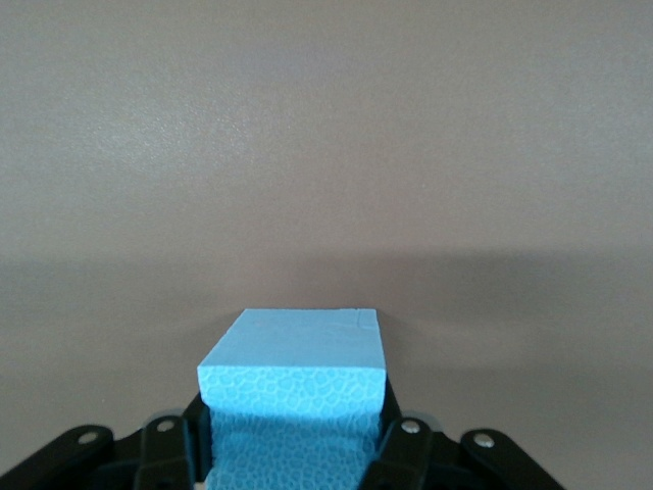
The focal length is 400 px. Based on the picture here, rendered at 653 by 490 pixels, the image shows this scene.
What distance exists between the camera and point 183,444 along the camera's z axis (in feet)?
0.349

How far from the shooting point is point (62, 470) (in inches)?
3.76

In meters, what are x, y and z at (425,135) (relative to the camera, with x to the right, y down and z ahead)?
(0.042, -0.048, 0.170)

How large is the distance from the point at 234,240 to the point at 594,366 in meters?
0.174

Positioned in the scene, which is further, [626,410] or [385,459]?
[626,410]

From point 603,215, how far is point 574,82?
5.9cm

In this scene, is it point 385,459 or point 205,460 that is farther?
point 205,460

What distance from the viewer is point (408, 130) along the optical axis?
17.0 centimetres

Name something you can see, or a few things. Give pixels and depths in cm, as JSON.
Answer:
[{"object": "blue block", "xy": [294, 370], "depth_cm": 12.3}]

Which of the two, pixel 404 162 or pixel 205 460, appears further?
pixel 404 162

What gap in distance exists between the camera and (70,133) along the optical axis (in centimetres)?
17.3

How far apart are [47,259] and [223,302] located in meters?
0.083

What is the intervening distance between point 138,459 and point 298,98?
0.142m

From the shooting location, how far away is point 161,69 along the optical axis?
169 millimetres

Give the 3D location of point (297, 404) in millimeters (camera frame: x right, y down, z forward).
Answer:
(-10, 50, 124)

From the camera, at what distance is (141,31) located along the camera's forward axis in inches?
6.59

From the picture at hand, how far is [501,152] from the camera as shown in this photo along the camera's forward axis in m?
0.170

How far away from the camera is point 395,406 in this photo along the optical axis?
0.128 m
